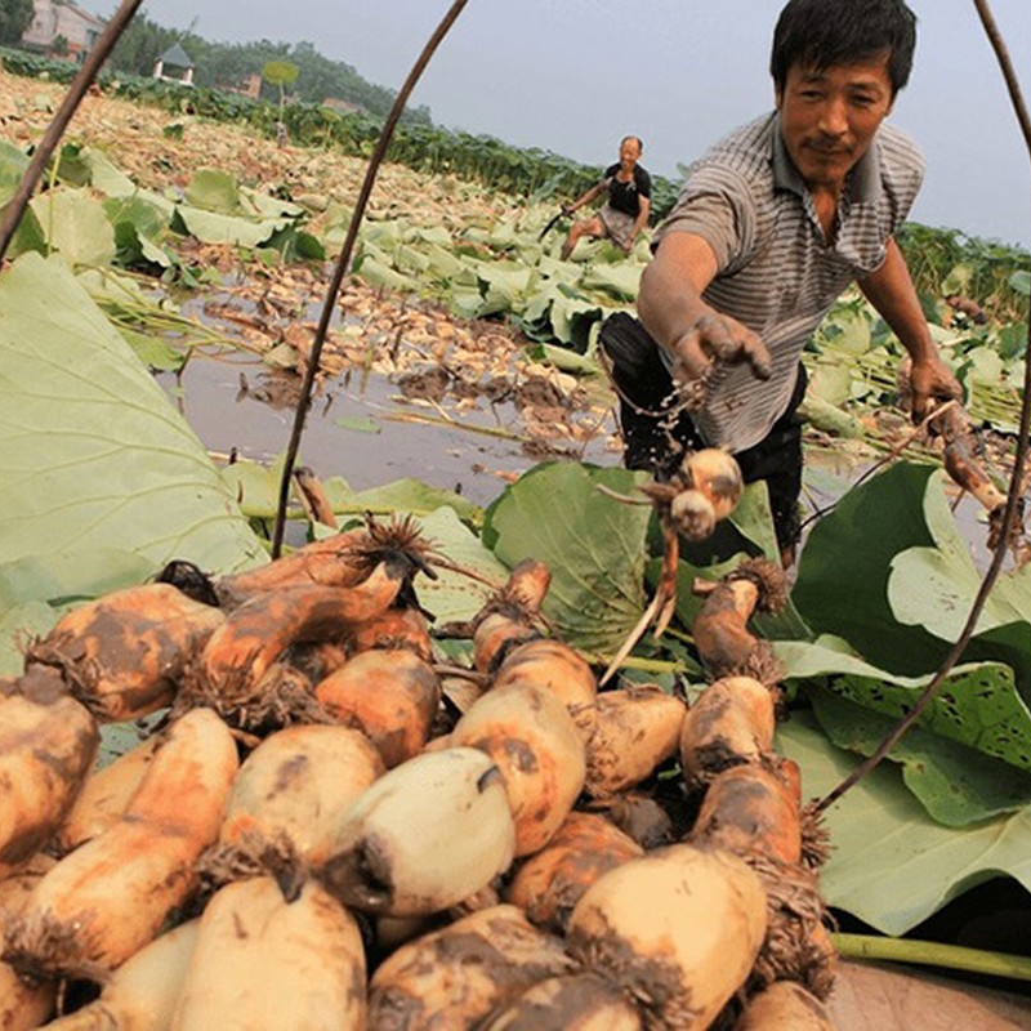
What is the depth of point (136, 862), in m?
0.868
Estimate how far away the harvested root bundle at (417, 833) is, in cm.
82.2
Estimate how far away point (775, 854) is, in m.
0.983
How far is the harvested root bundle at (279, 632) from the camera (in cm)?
105.5
